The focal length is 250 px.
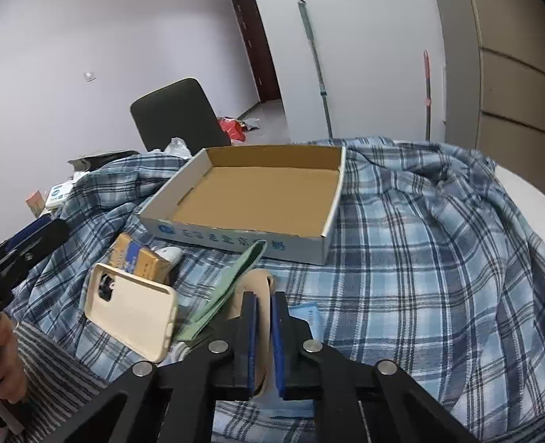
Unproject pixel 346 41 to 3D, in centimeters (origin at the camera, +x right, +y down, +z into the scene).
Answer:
(39.2, -93.3, 97.1)

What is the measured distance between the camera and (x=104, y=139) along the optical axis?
146.7cm

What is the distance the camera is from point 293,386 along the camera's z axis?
60 mm

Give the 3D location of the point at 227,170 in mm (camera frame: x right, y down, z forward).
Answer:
(-76, -89, 414)

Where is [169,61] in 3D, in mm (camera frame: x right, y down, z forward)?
(-1020, -1674, 1954)

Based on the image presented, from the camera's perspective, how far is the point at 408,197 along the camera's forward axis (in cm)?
27.9

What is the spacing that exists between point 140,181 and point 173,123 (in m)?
0.76

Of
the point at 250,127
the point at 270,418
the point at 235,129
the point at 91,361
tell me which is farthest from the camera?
the point at 250,127

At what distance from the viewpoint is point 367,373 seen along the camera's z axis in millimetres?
63

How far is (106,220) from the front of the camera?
0.34 metres

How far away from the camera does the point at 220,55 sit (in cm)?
274.7

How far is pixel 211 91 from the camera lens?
2.69 meters

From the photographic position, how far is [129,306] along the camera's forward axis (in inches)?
8.32

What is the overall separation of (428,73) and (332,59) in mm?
532

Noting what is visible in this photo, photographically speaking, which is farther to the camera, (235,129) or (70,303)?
(235,129)

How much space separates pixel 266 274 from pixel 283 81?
138.3cm

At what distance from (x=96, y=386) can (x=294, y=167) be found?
1.256 feet

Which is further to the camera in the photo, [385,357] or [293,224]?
[293,224]

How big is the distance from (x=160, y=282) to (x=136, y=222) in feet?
0.59

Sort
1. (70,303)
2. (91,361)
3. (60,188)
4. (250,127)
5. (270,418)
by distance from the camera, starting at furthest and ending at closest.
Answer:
1. (250,127)
2. (60,188)
3. (70,303)
4. (91,361)
5. (270,418)

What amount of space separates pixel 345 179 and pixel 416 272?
17.5 cm

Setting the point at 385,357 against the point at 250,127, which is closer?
the point at 385,357

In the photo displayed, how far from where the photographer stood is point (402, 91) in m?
1.04
